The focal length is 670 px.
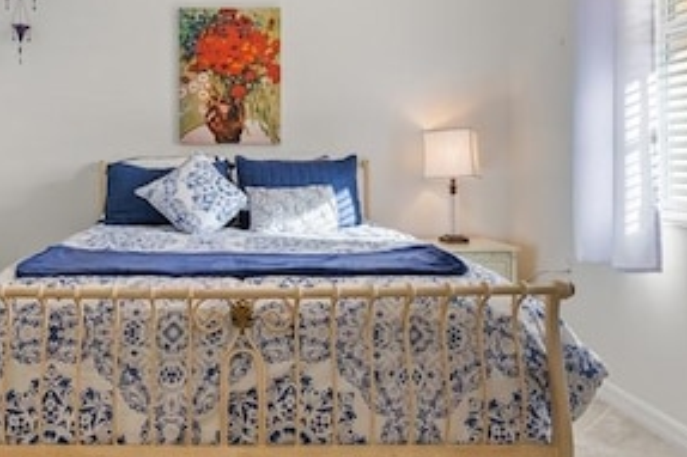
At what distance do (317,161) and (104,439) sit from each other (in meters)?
2.33

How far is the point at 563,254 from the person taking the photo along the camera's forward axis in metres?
3.67

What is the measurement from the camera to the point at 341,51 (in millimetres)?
4033

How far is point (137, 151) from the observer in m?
3.87

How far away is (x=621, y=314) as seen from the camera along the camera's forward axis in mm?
3225

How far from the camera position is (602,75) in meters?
2.98

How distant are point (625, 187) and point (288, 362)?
1750 millimetres

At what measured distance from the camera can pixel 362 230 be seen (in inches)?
130

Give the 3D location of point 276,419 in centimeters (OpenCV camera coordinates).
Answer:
(-18, 47, 170)

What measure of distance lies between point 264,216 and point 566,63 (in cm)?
168

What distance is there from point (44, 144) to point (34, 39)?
0.64 meters

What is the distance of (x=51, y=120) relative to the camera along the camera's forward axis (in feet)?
12.4

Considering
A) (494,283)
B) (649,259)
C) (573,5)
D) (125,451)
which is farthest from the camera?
(573,5)

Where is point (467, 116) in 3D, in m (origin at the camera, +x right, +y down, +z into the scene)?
(0.70, -0.69, 4.19)

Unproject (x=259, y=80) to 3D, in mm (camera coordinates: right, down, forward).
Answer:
(-516, -888, 3927)

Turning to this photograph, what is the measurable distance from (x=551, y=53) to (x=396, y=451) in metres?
2.61

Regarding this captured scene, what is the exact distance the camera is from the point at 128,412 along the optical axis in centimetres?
162

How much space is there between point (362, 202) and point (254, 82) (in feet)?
3.11

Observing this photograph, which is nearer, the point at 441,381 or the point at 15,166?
the point at 441,381

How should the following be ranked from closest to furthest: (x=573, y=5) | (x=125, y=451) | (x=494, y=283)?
(x=125, y=451), (x=494, y=283), (x=573, y=5)

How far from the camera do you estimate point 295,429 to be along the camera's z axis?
1696 mm

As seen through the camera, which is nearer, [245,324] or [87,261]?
[245,324]
